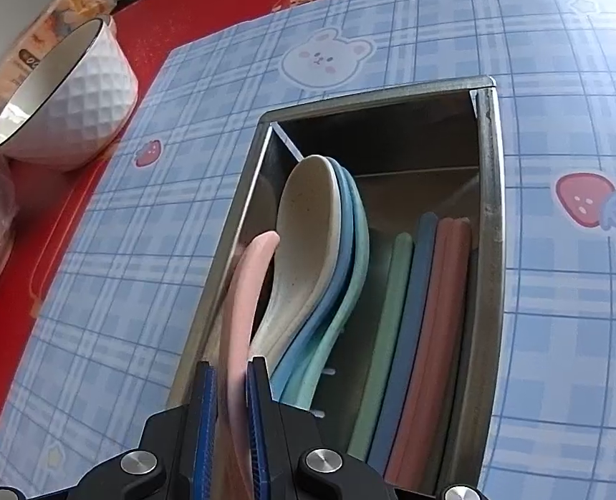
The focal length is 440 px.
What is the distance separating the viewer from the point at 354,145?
7.01 inches

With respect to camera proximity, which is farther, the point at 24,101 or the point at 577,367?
the point at 24,101

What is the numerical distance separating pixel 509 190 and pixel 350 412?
4.01 inches

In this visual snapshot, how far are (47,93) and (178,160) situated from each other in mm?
225

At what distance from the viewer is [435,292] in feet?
0.48

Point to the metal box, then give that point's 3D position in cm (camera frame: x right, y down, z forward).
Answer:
(488, 197), at (5.1, -1.5, 11.7)

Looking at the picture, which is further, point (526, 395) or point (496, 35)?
point (496, 35)

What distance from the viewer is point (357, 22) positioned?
0.843 ft

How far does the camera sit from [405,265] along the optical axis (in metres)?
0.16

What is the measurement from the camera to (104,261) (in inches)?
10.07

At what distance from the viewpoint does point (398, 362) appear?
0.466 ft

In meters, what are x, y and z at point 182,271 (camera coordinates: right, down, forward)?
(-0.063, 0.011, 0.218)

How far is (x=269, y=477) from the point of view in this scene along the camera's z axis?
0.08 metres

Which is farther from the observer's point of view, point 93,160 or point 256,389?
point 93,160

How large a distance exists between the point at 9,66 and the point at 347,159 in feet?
1.84

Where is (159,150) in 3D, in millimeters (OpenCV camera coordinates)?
(-100, -69, 287)

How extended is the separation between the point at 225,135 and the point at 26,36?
0.48 m

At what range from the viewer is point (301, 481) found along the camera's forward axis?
7.5cm
